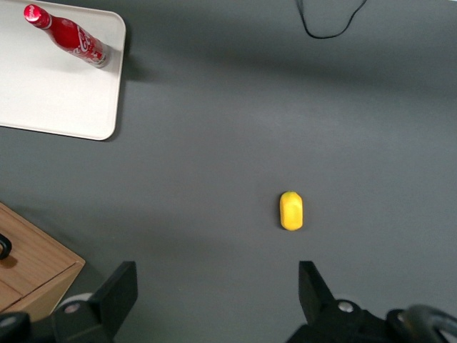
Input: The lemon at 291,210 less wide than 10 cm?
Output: Yes
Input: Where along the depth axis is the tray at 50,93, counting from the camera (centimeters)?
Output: 58.8 cm
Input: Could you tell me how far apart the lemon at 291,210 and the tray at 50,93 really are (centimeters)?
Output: 56.9 cm
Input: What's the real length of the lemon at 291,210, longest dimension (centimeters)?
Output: 8.0 cm
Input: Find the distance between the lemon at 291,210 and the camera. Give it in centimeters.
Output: 55.1 cm
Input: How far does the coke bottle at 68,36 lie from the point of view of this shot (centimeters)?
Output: 44.1 cm
